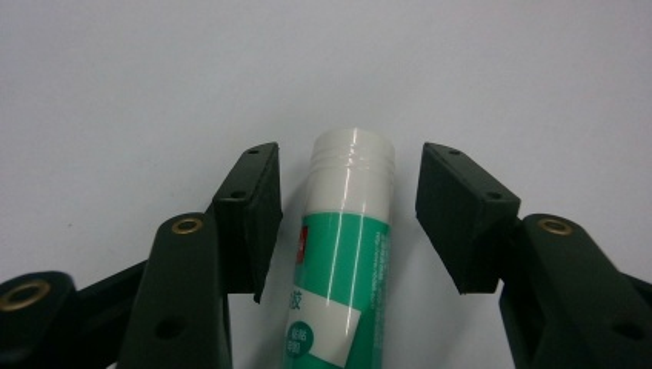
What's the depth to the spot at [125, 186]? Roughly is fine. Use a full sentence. From the lens, the spot at [125, 186] is about 12 centimetres away.
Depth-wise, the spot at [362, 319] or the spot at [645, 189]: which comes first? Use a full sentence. Between the spot at [645, 189] and the spot at [362, 319], the nearer to the camera turns out to be the spot at [362, 319].
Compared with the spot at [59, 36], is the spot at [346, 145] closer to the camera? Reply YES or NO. YES.
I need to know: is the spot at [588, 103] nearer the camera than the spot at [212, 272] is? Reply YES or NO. NO.
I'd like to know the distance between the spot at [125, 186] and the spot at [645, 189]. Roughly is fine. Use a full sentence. The vector from the spot at [125, 186] to the spot at [645, 189] has a length of 18 centimetres.
